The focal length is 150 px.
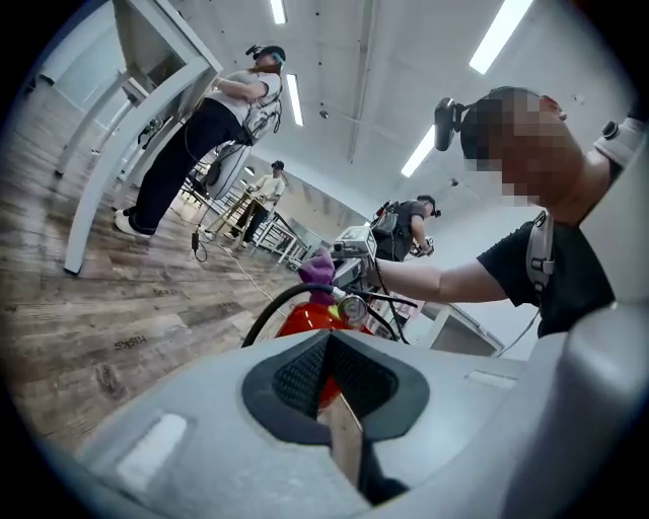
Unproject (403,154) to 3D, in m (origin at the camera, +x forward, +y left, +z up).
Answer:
(2.652, -1.552, 2.088)

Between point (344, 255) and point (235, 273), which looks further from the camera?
point (235, 273)

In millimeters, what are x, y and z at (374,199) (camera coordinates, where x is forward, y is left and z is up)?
(3776, -1222, 1473)

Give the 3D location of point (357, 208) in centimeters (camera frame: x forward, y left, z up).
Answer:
(370.5, -74.3, 118.5)

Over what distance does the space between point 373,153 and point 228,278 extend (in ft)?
12.398

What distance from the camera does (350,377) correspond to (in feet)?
0.265

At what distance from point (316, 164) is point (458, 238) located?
3.858 m

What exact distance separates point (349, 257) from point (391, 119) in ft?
10.783

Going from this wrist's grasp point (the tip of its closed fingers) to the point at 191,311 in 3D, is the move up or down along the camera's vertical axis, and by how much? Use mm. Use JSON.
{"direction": "down", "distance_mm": 174}

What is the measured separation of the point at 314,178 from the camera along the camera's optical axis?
3853 millimetres

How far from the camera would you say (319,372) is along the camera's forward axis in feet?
0.296

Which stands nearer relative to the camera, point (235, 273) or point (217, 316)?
point (217, 316)

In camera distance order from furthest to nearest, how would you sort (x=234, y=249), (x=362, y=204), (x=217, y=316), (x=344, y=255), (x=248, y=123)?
(x=362, y=204) → (x=234, y=249) → (x=248, y=123) → (x=217, y=316) → (x=344, y=255)

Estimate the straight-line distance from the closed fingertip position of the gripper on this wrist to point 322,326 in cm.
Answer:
7.4

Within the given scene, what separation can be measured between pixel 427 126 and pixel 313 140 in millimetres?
2910

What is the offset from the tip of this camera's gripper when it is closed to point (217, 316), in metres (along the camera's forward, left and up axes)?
(0.473, 0.504, -0.223)

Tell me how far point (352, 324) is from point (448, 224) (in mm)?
3772

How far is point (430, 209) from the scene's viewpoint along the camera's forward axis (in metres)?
1.289

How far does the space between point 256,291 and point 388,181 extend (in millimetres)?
3979

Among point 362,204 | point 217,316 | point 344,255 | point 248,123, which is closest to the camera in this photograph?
point 344,255

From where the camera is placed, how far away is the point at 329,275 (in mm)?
261

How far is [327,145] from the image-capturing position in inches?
145.31

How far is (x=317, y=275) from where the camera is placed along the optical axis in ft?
0.806

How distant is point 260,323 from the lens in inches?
7.89

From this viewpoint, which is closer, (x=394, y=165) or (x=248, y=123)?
(x=248, y=123)

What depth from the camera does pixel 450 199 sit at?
8.595ft

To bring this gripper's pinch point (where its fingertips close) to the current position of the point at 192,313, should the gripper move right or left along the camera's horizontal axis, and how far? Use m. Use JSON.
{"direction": "left", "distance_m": 0.551}
